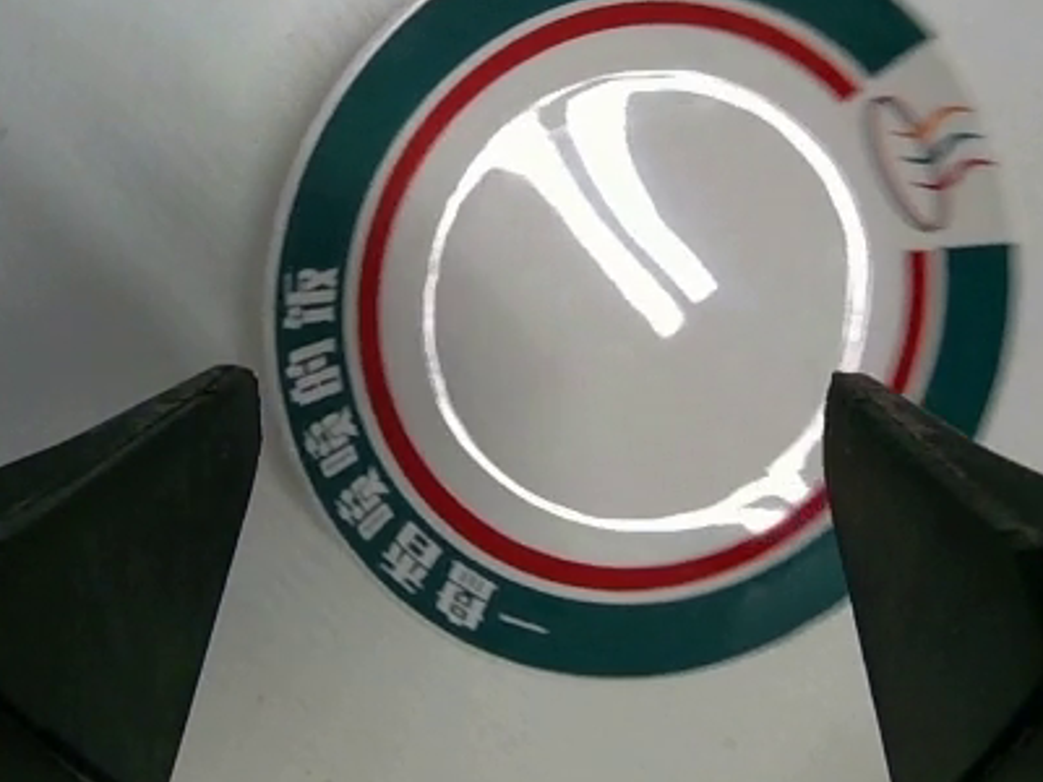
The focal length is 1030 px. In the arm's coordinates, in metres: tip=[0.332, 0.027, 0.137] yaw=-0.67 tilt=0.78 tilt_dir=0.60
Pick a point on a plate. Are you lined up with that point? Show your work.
Plate: at (658, 175)
Spot straight below the gripper: (419, 276)
Offset right in the picture ≈ 0.065 m
Offset up in the picture ≈ 0.026 m
Picture right, in the arm's axes = (cos(yaw), sin(yaw)) = (cos(-0.67), sin(-0.67)) = (0.784, -0.621)
Picture up, in the arm's axes = (-sin(yaw), cos(yaw)) = (0.621, 0.784)
Move = offset right × picture right + offset up × picture up = 0.065 × (0.784, -0.621) + 0.026 × (0.621, 0.784) = (0.067, -0.020) m
Goal = tip + move = (0.332, 0.027) + (0.067, -0.020) = (0.399, 0.007) m
Length of the move = √(0.067² + (-0.020)²) = 0.070 m
Lined up (within 0.02 m)? 0.070 ≥ 0.02, so no
